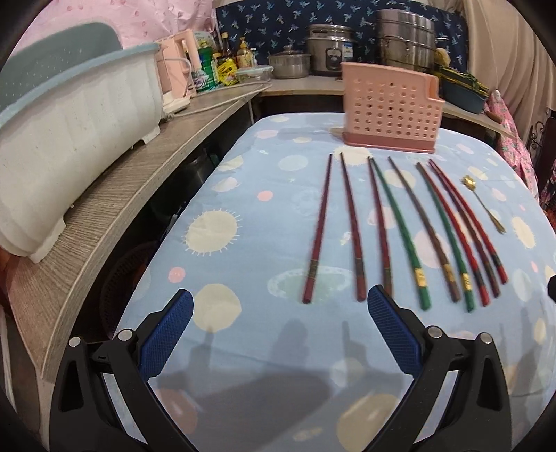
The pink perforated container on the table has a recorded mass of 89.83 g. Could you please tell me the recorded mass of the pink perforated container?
The recorded mass of the pink perforated container is 89.83 g.
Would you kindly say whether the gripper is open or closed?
It is open.
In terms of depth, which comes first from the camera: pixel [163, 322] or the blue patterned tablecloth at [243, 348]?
pixel [163, 322]
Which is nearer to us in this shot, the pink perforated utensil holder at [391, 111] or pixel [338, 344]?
pixel [338, 344]
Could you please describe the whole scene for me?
A table covered with a light blue, dotted cloth holds a row of slender sticks in dark red, green and black, with a pink perforated container behind them. A wood-look counter runs along the left and back, holding metal pots, bottles and other kitchen items. Black gripper fingers are visible in the foreground.
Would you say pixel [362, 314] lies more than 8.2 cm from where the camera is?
yes
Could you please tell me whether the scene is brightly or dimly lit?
Brightly lit
